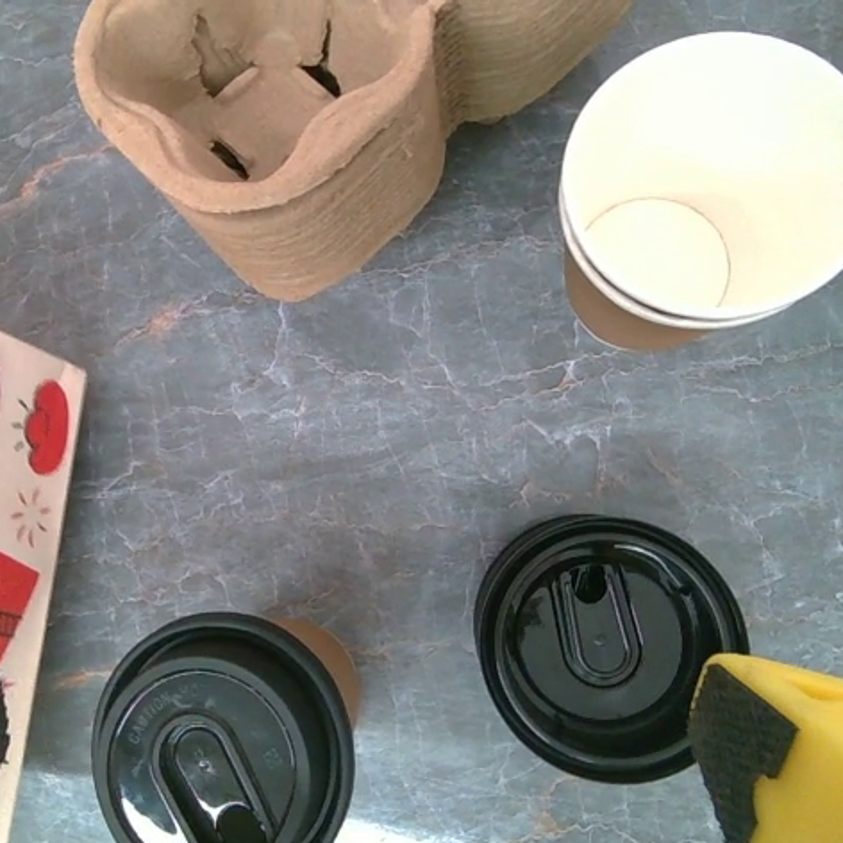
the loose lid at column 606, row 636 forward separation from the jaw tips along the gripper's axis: 12.7 cm
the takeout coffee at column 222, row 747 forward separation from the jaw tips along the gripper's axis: 8.1 cm
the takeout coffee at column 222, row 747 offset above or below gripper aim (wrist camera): Down 11.2 cm
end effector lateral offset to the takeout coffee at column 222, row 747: Left 3.8 cm
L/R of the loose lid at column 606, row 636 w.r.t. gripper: Right
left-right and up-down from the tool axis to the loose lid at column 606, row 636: Right 9.6 cm, then down 11.0 cm
